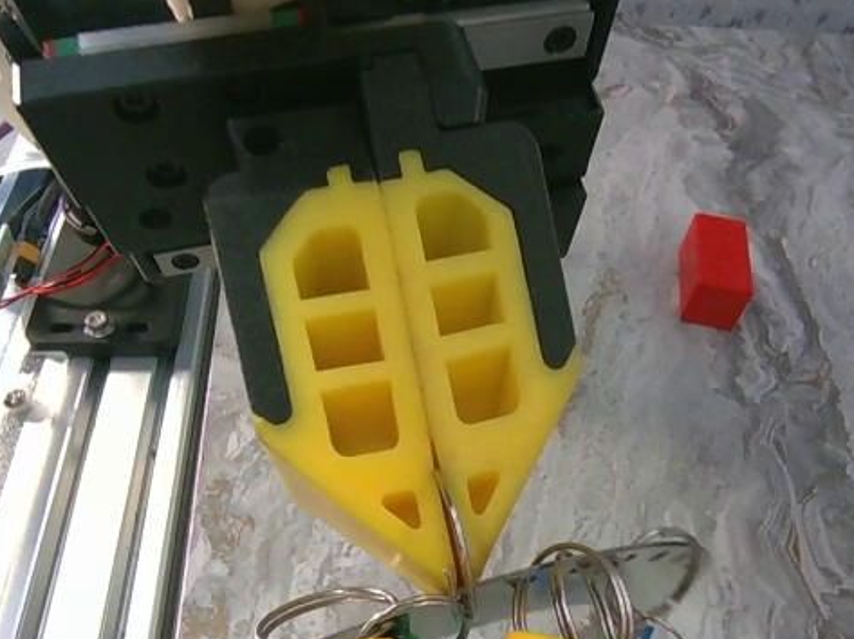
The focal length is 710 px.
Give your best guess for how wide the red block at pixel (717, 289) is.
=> Approx. 4 cm
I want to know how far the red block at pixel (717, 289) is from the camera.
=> Approx. 37 cm
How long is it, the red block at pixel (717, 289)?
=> Approx. 6 cm
